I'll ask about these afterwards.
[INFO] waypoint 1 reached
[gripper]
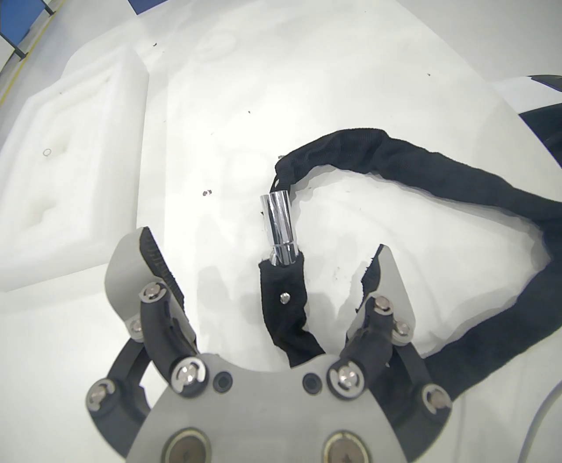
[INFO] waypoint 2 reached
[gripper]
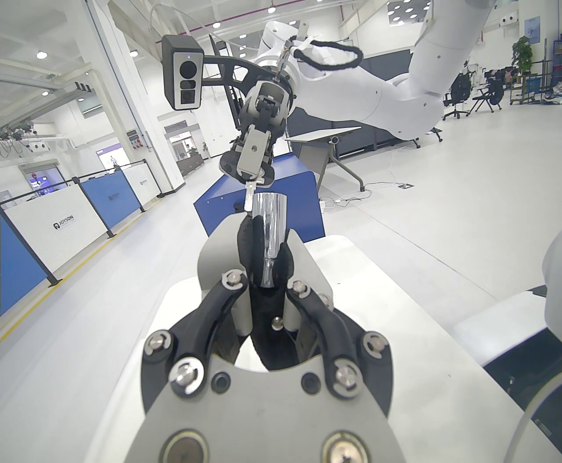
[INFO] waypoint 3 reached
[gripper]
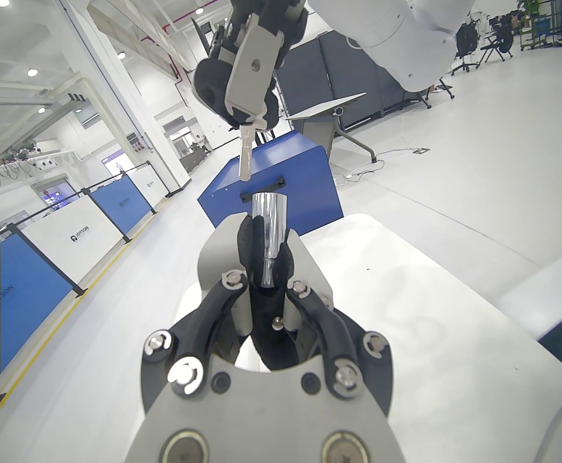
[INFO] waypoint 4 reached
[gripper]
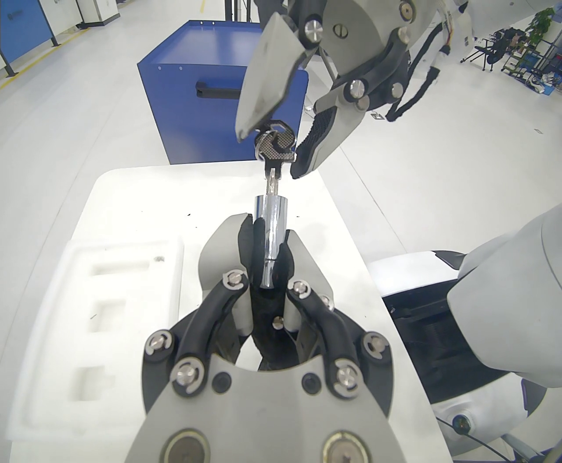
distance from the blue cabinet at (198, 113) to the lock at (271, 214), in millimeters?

roughly 572 millimetres

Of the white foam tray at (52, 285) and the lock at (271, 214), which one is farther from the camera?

the white foam tray

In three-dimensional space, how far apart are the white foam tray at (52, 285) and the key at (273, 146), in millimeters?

roughly 438 millimetres

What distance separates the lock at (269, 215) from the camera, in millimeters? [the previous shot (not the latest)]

roughly 111 millimetres

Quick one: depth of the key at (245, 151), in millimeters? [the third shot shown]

roughly 138 millimetres

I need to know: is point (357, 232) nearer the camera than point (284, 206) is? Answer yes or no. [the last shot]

no

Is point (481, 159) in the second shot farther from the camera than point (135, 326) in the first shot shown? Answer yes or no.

yes

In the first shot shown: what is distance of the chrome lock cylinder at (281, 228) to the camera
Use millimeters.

roughly 133 millimetres

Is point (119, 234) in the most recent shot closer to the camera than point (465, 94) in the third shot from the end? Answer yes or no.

yes

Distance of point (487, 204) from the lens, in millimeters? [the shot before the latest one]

roughly 1215 millimetres

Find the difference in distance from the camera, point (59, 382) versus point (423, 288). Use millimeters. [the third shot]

roughly 1102 millimetres

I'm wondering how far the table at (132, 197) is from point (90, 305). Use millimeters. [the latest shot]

roughly 277 millimetres

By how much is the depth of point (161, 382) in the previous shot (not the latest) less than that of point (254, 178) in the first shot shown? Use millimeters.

130 millimetres

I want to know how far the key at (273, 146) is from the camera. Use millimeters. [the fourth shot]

roughly 112 millimetres

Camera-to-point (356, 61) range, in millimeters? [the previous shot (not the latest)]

roughly 3399 millimetres

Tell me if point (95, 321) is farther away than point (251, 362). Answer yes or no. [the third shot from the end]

yes

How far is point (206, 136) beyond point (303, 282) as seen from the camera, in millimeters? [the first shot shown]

roughly 90 millimetres

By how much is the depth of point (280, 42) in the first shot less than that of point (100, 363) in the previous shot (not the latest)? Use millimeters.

1197 millimetres

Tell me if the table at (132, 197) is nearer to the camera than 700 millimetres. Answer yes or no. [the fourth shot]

yes

